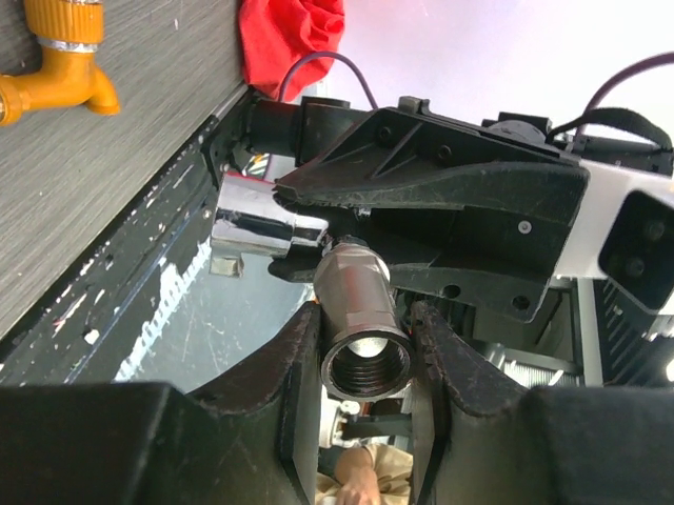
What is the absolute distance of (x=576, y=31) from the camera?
0.643 metres

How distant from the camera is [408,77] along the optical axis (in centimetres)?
76.9

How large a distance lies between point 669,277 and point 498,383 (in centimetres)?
13.7

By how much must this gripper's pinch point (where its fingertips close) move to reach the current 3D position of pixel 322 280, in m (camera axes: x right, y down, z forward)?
(-0.013, -0.010, -0.007)

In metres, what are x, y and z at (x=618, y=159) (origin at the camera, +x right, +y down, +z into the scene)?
(0.154, -0.051, 0.237)

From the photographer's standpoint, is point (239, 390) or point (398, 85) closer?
point (239, 390)

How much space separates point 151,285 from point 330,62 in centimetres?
37.6

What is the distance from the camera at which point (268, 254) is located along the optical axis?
0.583ft

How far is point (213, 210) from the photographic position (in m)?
0.518

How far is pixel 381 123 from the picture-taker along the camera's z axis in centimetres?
20.7

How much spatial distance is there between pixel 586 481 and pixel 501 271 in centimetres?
17.7

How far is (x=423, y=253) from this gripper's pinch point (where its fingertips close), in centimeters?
6.3

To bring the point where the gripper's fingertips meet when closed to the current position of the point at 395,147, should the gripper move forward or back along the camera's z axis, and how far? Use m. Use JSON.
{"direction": "forward", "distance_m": 0.043}

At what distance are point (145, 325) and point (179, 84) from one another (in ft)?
0.734

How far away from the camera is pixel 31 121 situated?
0.290 m

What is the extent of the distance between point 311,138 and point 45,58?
27.6 centimetres

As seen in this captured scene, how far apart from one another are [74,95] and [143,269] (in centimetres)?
17.5

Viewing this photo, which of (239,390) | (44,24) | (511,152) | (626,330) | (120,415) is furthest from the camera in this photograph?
(626,330)

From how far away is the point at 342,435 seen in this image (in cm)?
108.8

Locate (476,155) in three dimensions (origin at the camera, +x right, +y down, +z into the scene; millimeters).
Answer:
(61, -42, 195)

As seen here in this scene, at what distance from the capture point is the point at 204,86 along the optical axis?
18.20 inches

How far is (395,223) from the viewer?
0.215m

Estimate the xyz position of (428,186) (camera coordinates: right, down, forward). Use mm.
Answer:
(35, -25, 173)

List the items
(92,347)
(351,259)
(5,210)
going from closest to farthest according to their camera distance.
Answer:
(351,259), (5,210), (92,347)

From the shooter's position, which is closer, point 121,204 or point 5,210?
point 5,210

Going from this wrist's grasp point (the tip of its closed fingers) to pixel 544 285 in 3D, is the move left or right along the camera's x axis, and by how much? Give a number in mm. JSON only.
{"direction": "right", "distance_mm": 83}
